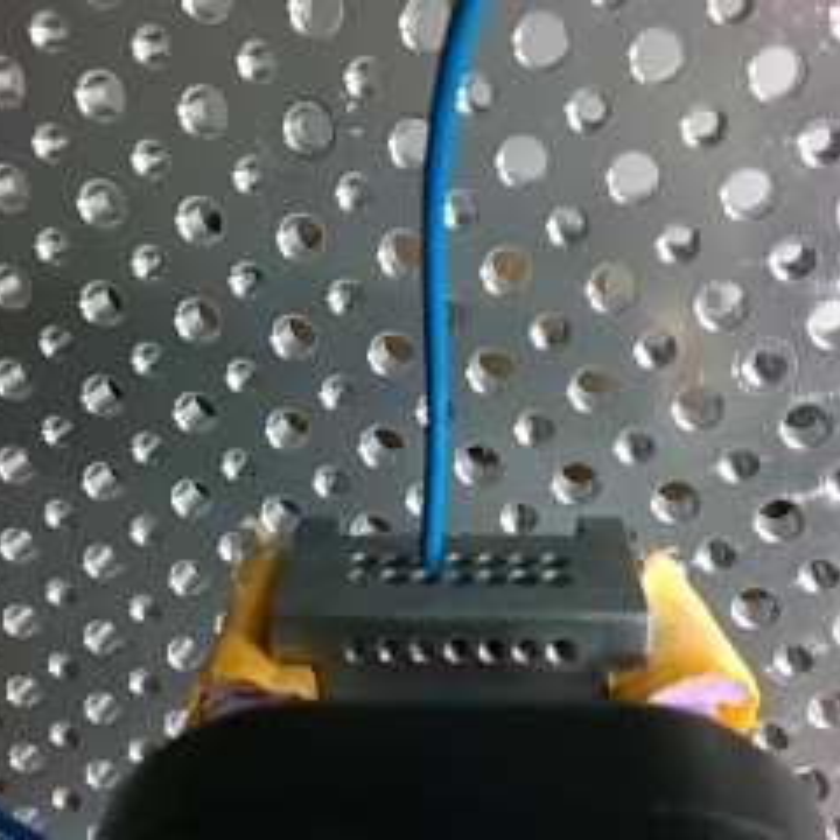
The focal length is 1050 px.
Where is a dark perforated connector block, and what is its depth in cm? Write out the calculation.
Position in the image: (512, 624)
Opposite edges: (274, 609), (645, 609)
Apparent size = 645 − 274 = 371 px
Physical size ≈ 4.1 cm
Depth = focal length × physical size / apparent size = 1050 × 4.1 / 371 = 11.6 cm
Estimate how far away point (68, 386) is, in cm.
22.2
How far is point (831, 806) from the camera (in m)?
0.230
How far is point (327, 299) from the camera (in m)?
0.206
